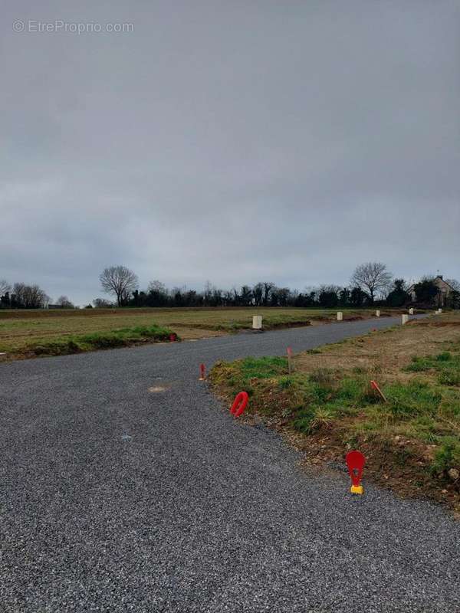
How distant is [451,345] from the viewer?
1452 centimetres

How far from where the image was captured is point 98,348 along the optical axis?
15.1m

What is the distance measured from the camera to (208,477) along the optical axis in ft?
11.8

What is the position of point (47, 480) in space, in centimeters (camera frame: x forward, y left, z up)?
(354, 190, -180)

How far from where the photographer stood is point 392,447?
405 centimetres

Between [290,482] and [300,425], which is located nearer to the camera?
[290,482]

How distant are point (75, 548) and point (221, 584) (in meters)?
1.13

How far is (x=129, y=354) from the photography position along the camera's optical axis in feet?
44.2

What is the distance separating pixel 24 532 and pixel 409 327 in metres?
30.6

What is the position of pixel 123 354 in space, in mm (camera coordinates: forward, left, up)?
(13477, 4219, -1890)

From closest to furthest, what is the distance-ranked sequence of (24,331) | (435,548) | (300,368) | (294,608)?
1. (294,608)
2. (435,548)
3. (300,368)
4. (24,331)

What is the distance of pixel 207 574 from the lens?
225cm

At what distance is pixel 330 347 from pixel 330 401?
847cm

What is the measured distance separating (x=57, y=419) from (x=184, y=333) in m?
16.4

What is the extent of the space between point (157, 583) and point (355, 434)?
10.3ft

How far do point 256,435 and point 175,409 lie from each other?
1.84 m

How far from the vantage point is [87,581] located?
2.20m

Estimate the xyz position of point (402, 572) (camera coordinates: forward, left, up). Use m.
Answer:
(2.27, -1.15, -1.77)

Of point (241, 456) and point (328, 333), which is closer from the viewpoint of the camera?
point (241, 456)

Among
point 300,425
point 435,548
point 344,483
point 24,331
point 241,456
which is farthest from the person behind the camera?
point 24,331

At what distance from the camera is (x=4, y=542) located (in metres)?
2.59

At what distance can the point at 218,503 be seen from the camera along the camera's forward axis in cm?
311

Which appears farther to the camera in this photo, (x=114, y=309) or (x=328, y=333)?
(x=114, y=309)
